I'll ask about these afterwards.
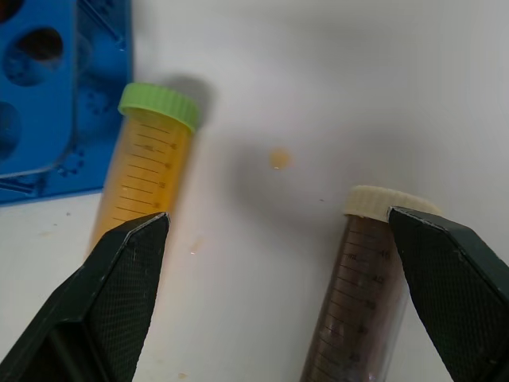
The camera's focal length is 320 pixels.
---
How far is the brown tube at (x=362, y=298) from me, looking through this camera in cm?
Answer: 11.1 cm.
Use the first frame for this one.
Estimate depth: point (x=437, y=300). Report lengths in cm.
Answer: 7.4 cm.
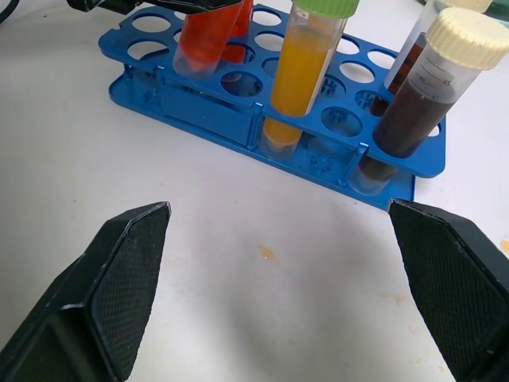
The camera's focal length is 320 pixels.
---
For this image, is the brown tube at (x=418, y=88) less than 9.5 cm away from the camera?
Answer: No.
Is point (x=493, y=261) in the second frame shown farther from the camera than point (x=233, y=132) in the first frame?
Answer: No.
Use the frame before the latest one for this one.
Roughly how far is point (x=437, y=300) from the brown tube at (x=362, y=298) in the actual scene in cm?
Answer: 3.8 cm.
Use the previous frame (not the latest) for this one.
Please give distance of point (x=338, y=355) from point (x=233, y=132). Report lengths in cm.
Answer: 10.5 cm.
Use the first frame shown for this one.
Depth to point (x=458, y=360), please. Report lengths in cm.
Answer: 6.7 cm.
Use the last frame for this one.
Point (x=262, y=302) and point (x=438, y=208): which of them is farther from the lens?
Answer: Point (x=262, y=302).
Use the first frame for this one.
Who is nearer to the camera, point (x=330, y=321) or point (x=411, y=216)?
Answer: Point (x=411, y=216).
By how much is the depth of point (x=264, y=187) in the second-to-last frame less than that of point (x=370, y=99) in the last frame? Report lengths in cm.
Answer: 8.8 cm.
